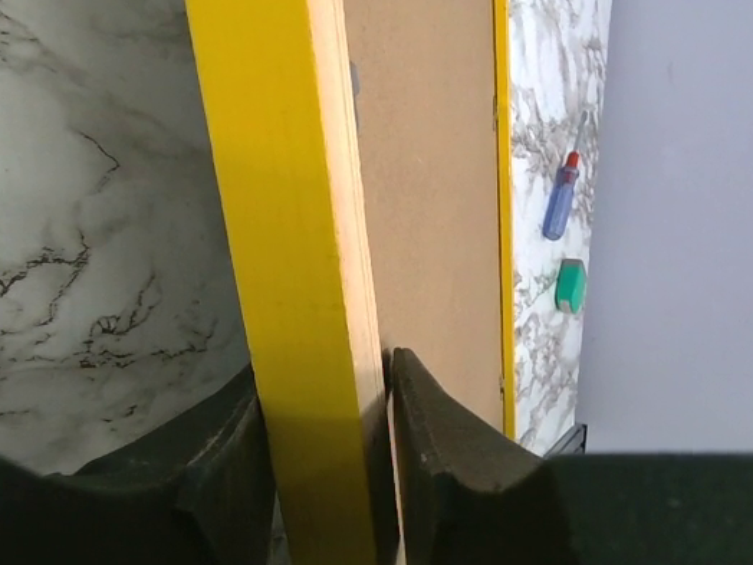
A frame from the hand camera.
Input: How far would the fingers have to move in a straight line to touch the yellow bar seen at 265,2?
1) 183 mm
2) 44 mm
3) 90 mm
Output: 3
